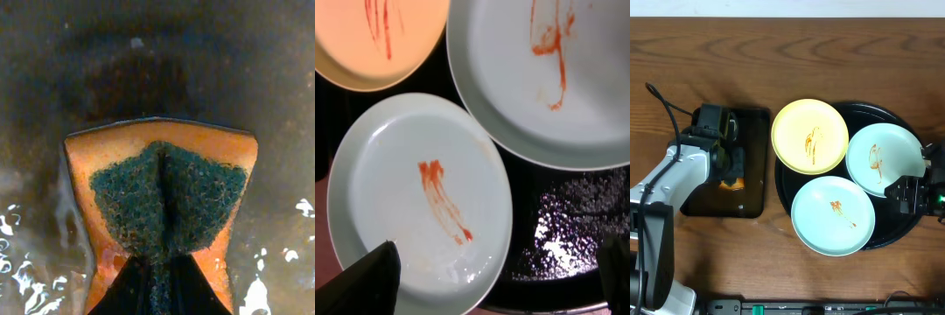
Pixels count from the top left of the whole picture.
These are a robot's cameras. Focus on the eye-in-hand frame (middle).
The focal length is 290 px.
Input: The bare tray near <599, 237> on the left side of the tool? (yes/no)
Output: No.
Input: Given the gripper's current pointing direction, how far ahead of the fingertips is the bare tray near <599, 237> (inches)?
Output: 3.1in.
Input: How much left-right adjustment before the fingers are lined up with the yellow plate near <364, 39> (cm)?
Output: 11.8cm left.
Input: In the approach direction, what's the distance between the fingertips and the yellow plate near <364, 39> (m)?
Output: 0.207m.
